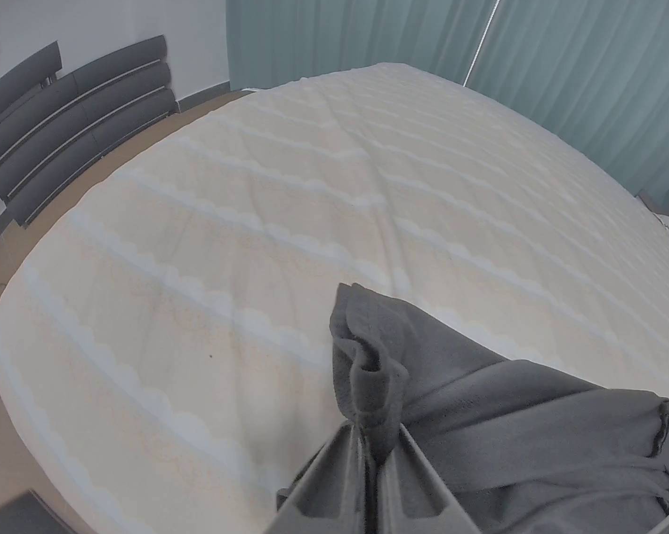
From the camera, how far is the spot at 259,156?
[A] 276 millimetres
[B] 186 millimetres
A
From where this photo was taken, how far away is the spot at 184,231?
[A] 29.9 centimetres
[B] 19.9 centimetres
B
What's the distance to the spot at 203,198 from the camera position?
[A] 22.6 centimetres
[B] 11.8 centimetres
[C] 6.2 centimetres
A
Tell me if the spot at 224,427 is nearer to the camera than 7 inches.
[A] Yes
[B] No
A
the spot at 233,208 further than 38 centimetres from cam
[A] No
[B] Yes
A
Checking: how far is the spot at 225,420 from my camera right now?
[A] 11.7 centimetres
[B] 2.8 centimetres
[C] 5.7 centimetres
A
